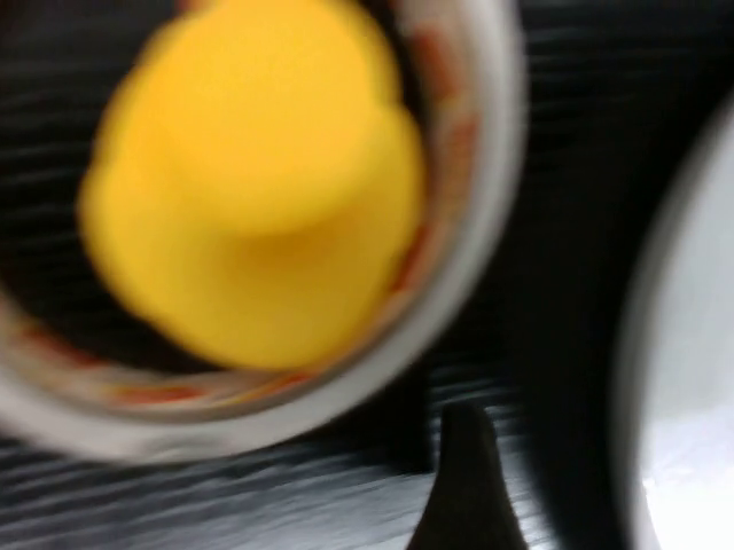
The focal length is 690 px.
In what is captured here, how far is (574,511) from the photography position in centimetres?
13.8

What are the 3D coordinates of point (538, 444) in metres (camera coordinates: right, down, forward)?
(0.034, 0.031, 0.134)

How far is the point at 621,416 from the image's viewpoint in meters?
0.139

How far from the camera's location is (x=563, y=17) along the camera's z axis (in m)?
0.122

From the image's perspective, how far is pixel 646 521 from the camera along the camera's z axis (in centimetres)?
14.1

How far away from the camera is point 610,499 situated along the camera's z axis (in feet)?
0.459

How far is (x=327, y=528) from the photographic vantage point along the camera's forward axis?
0.123 metres

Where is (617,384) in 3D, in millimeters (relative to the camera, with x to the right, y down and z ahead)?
(50, 20, 137)

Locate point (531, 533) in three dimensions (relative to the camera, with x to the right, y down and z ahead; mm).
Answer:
(18, 27, 75)

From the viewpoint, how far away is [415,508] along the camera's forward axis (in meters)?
0.128

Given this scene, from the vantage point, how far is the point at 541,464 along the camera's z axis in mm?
135

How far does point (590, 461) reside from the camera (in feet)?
0.452
